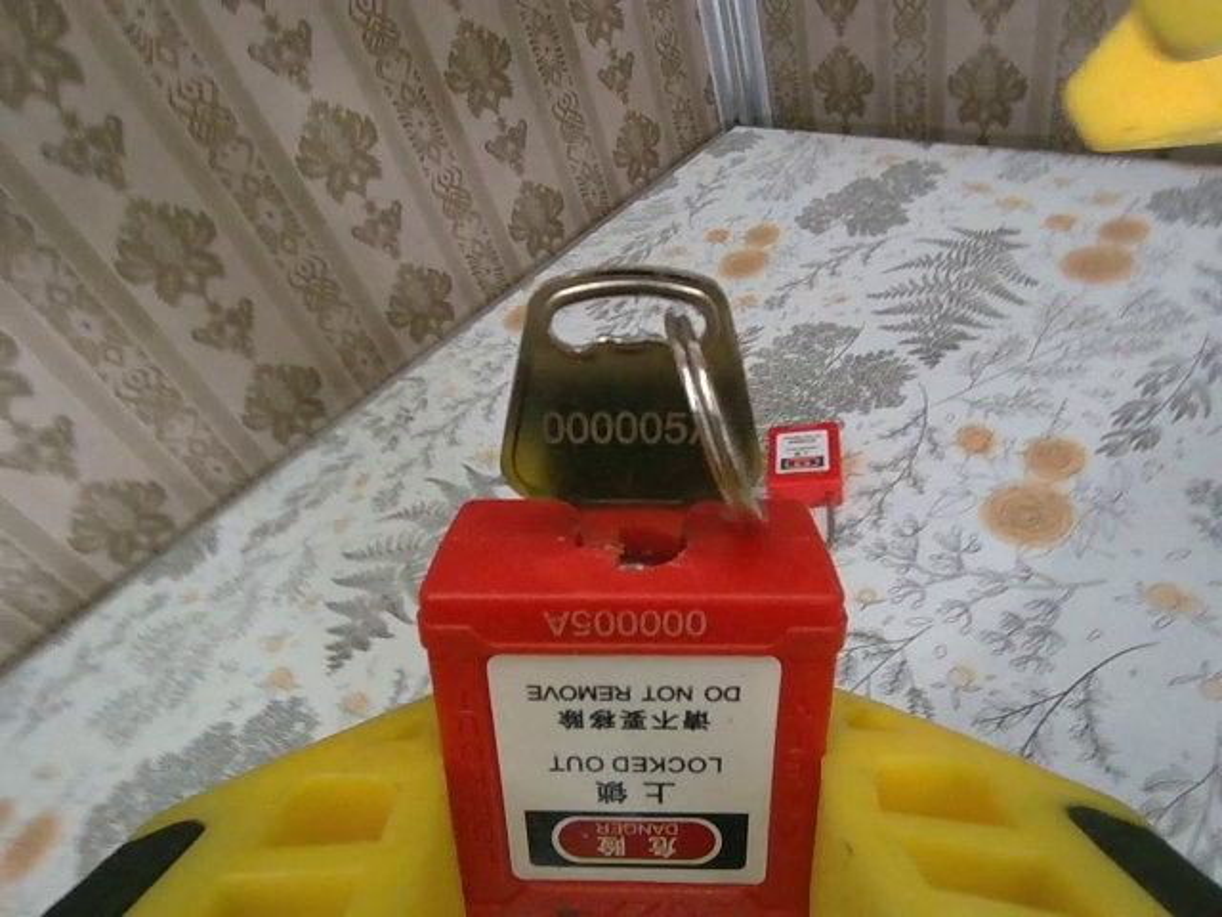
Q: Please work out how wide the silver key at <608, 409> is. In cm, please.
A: 2.4 cm.
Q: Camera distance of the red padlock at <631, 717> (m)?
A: 0.070 m.
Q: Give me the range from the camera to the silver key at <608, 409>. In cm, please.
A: 7.2 cm.
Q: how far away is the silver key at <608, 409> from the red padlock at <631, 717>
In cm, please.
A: 2.9 cm.
